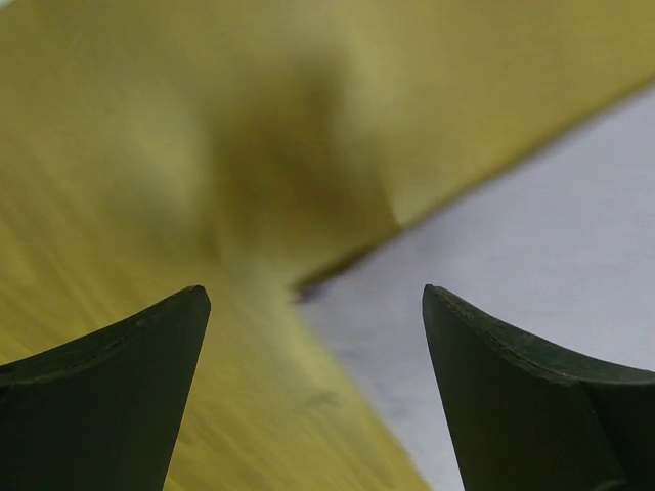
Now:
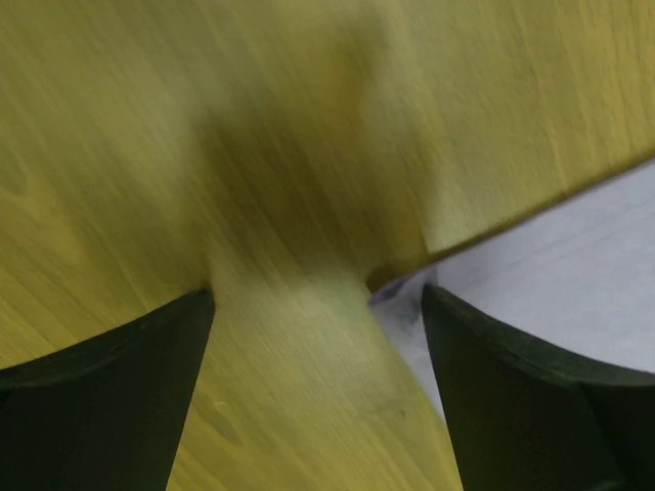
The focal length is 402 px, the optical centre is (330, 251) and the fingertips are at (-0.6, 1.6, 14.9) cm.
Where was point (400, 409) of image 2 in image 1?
[332, 401]
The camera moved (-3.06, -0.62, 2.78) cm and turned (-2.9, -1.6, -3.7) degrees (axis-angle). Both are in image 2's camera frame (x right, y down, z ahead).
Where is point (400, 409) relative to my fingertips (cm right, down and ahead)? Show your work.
In image 1: (332, 401)
Lens distortion: small
Without the rotation = (332, 401) rotated by (2.9, 1.6, 3.7) degrees = (334, 378)
Parallax in x = 334 − 400 = -66 px
Pixels from centre = 334 − 330 = 4 px
Depth = (focal length × move right − pixels from centre × move ahead) ÷ parallax = (402 × (-3.06) − 4 × 2.78) ÷ (-66) = (-1230.12 − 11.12) ÷ (-66) = -1241.24 ÷ (-66) = 18.8 cm
Right of the camera = (x − centre x) × depth ÷ focal length = (400 − 330) × 18.8 ÷ 402 = 3.3 cm
Down from the camera = (y − centre y) × depth ÷ focal length = (409 − 251) × 18.8 ÷ 402 = 7.4 cm
Offset = (right, down, depth) − fingertips = (3.3, 7.4, 18.8) − (-0.6, 1.6, 14.9) = (3.9, 5.8, 3.9) cm
If I closed now, would that point be between the fingertips? no
